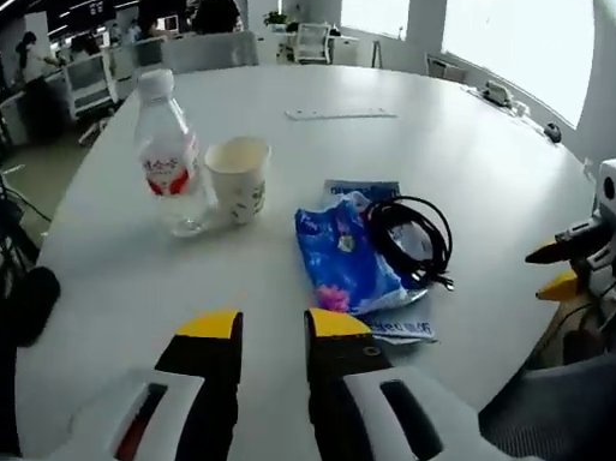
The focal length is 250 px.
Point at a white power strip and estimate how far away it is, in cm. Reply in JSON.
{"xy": [340, 112], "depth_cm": 55.2}
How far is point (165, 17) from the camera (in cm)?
232.7
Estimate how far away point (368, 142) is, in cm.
44.2
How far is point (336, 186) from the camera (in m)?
0.311
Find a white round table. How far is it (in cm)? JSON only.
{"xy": [123, 275], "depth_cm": 22.3}
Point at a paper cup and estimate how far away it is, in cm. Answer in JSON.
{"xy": [237, 178], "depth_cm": 23.3}
